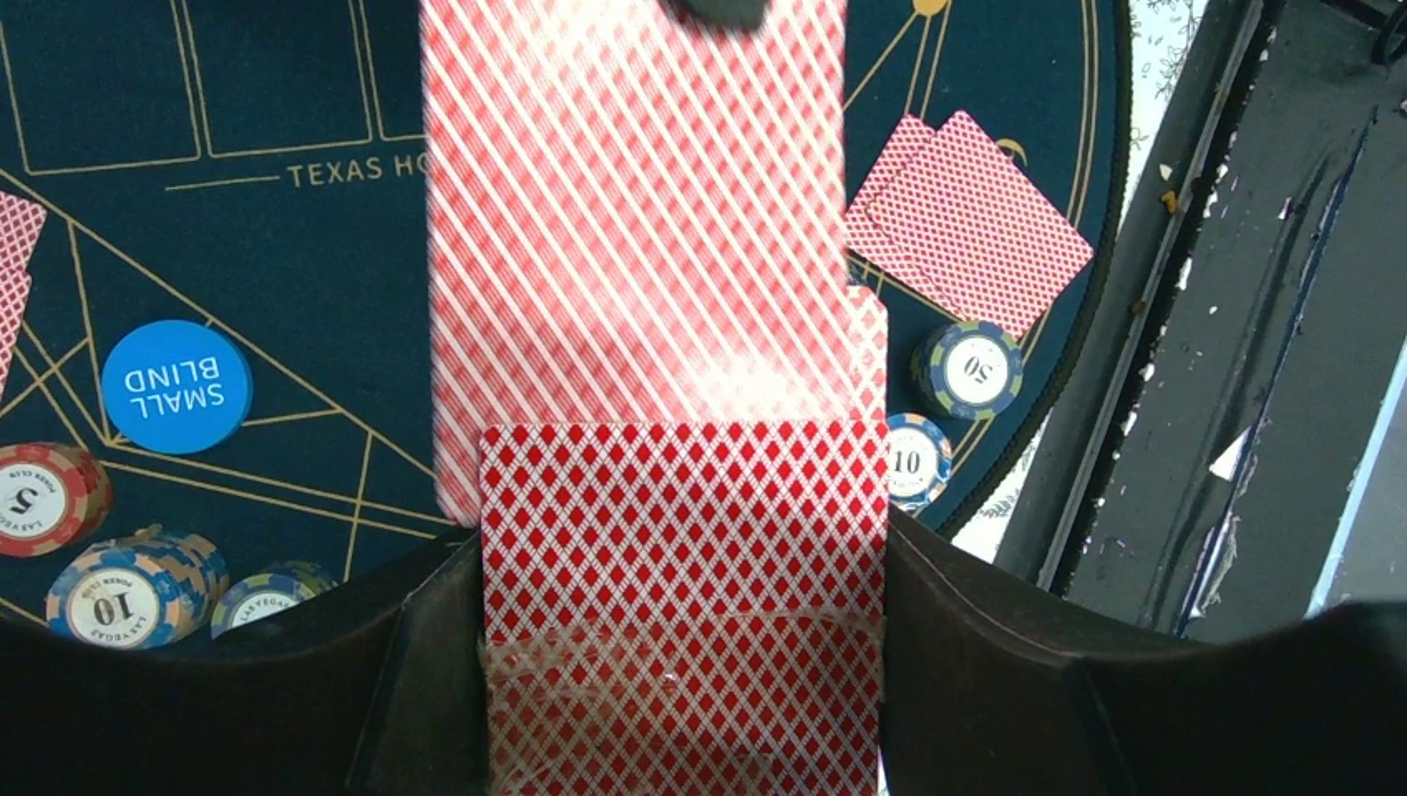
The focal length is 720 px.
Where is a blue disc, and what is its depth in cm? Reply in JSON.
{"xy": [178, 385], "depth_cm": 26.4}
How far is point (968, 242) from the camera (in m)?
0.31
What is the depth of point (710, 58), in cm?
10.6
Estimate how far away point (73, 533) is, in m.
0.25
